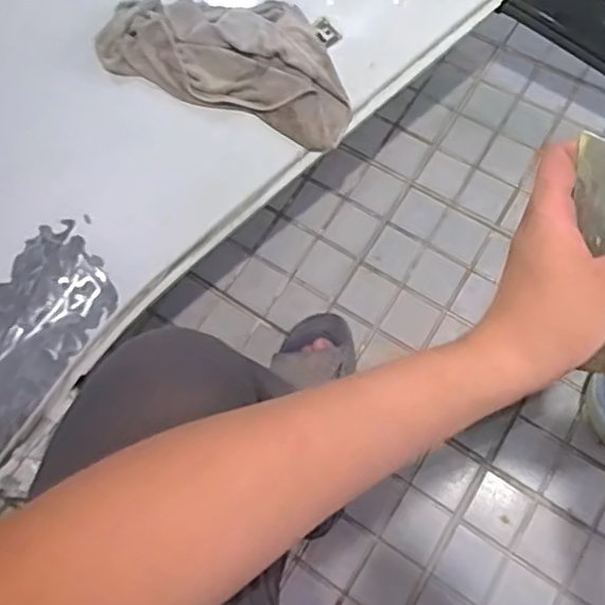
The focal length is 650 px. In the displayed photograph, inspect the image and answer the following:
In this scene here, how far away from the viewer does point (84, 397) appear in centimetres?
43.5

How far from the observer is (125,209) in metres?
0.92

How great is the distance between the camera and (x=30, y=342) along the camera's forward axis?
965 mm

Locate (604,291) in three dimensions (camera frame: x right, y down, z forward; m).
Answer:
(0.158, -0.006, 0.321)

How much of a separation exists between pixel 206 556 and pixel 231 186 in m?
0.62

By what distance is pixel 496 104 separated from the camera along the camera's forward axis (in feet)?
3.44

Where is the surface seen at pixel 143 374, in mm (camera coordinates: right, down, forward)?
(-96, 41, 442)

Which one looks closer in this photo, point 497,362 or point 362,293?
point 497,362

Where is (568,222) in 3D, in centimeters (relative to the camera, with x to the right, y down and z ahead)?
(14.8, -4.4, 33.7)

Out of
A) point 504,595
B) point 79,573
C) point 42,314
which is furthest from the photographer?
point 42,314

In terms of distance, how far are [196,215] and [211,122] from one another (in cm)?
12.8

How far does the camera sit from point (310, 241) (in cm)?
104.6

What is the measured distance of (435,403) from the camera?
33.0 cm

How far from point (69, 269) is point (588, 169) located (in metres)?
0.77

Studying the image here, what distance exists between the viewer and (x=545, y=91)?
1035 millimetres

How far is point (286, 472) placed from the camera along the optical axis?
328 millimetres

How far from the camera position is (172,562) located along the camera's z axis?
327 millimetres

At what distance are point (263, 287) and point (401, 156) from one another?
0.31 m

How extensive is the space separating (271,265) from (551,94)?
1.843 feet

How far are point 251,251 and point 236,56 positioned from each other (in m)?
0.31

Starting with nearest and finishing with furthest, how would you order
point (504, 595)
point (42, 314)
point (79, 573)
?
1. point (79, 573)
2. point (504, 595)
3. point (42, 314)

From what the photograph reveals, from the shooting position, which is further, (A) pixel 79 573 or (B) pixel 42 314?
(B) pixel 42 314

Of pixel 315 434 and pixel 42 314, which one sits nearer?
pixel 315 434
